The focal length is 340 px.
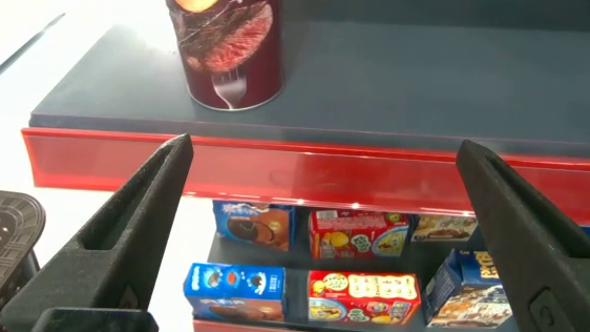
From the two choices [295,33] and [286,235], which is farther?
[286,235]

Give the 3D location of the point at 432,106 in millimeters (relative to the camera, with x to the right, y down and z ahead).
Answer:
(91, -39, 226)

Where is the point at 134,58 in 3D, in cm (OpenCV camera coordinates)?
(-12.7, -8.5, 27.2)

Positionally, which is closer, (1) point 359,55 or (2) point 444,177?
(2) point 444,177

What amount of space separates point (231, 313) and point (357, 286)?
19.4cm

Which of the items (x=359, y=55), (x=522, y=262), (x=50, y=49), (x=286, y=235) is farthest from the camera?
(x=50, y=49)

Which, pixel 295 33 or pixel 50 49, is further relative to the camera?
pixel 50 49

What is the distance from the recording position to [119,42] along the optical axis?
0.952 ft

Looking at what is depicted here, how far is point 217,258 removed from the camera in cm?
60.7

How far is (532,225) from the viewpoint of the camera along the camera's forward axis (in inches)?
3.38

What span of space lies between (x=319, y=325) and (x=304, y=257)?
12.0 centimetres

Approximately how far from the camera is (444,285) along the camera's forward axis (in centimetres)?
46.3

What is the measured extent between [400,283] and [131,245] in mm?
476

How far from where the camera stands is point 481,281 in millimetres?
413

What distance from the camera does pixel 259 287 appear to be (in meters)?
0.491

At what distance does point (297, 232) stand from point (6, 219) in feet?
1.456

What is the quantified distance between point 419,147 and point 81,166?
0.729ft

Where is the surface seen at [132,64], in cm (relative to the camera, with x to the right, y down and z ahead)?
(-12.6, -7.9, 26.7)

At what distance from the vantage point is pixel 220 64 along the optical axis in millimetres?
204

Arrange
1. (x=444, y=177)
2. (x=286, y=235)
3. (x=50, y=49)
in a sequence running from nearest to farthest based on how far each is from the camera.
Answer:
(x=444, y=177) → (x=286, y=235) → (x=50, y=49)

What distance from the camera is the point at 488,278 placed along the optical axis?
0.412 metres

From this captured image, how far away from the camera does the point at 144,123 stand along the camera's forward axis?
22.4cm

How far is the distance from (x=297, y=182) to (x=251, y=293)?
322mm
